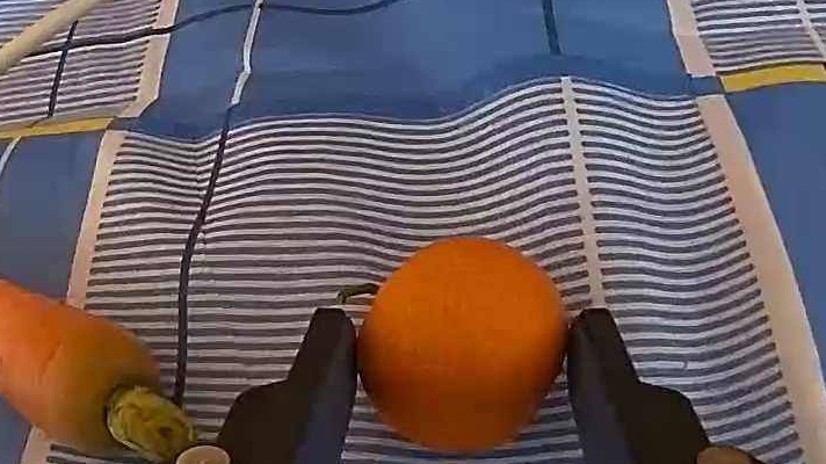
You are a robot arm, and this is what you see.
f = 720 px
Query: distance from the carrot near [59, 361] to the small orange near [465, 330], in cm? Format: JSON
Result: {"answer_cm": 8.6}
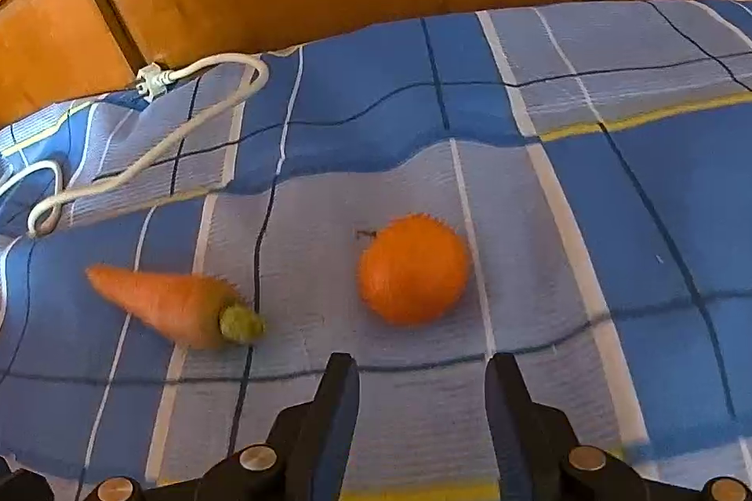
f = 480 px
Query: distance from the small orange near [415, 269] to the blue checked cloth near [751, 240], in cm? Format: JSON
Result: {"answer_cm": 13.7}
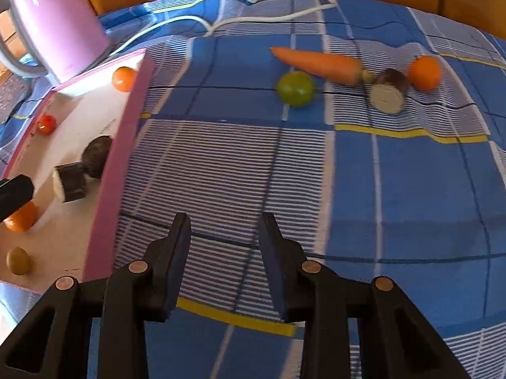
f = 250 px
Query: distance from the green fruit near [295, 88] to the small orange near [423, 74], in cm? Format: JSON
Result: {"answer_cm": 13.9}
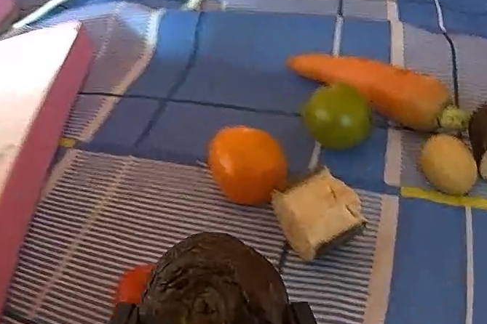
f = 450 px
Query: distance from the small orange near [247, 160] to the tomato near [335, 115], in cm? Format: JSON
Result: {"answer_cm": 5.4}
